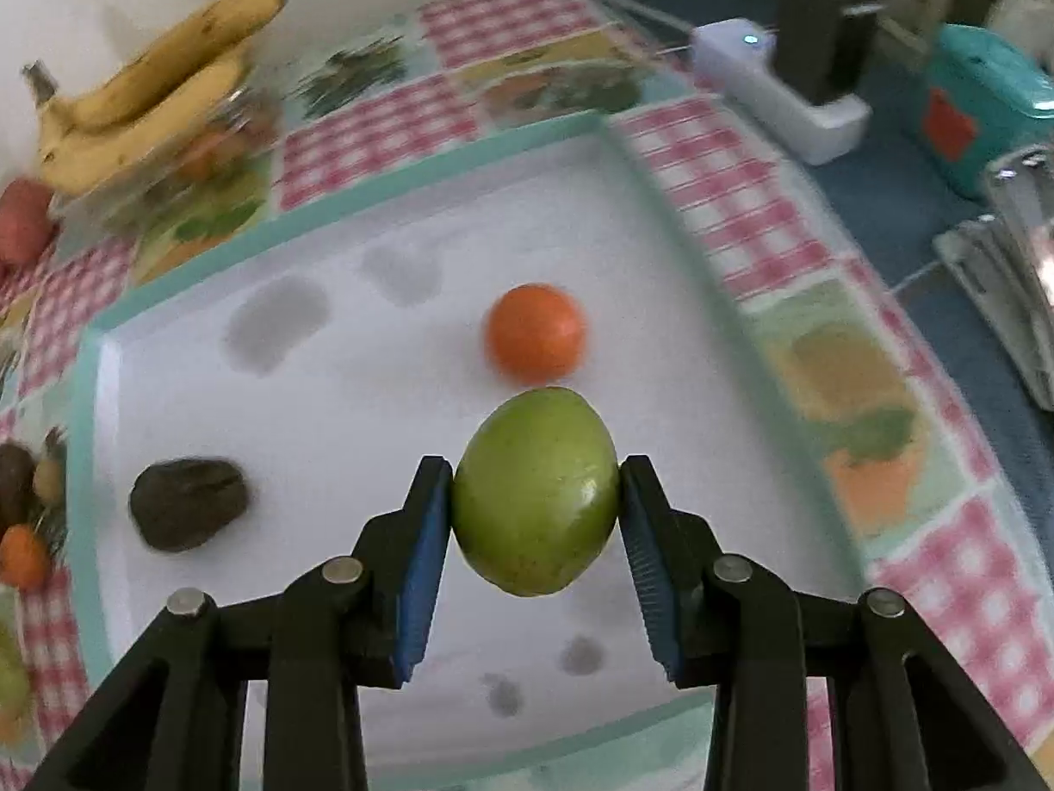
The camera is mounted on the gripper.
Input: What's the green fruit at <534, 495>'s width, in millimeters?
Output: Approximately 41 millimeters
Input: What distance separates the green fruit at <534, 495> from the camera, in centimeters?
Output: Approximately 9.9 centimeters
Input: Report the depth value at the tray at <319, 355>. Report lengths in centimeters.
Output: Approximately 21.4 centimeters
